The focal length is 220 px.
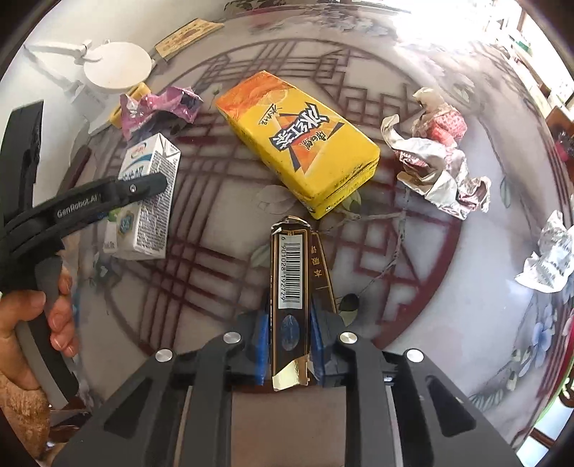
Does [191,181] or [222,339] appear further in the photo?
[191,181]

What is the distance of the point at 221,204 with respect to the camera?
6.72 inches

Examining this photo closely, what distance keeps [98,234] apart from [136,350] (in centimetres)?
15.6

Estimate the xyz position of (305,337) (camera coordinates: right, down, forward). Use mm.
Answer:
(8, 45, 97)

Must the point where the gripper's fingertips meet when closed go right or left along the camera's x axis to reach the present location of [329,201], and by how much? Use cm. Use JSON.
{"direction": "right", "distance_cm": 2.4}

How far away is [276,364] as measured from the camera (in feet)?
0.303

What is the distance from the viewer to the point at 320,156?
11.9cm

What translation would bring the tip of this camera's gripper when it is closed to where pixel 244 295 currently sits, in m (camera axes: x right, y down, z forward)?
(-0.032, 0.001, 0.021)

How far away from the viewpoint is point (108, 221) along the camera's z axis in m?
0.150

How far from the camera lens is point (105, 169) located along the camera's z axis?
0.236 metres

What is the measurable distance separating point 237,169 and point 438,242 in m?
0.167

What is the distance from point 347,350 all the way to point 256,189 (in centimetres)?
13.3

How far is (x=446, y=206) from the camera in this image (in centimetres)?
11.1

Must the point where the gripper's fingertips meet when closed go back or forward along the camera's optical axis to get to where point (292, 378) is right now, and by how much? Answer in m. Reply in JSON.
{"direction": "back", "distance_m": 0.038}

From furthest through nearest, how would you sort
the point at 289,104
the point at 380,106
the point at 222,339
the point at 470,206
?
the point at 380,106
the point at 289,104
the point at 470,206
the point at 222,339

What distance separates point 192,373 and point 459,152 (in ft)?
0.570

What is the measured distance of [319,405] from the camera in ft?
0.399

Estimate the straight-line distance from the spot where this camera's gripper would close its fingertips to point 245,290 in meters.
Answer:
0.037

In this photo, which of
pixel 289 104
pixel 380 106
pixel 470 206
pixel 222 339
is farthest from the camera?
pixel 380 106

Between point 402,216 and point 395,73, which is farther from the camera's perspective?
point 395,73

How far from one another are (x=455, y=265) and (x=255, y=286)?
14.5 centimetres

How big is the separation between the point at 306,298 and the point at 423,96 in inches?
5.97

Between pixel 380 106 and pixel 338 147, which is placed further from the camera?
pixel 380 106

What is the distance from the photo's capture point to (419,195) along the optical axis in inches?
5.50

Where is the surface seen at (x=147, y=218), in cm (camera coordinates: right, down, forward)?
(-11.1, -1.9, 14.9)

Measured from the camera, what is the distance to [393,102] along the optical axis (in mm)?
162

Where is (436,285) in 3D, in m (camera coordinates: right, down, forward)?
(0.102, 0.030, 0.124)
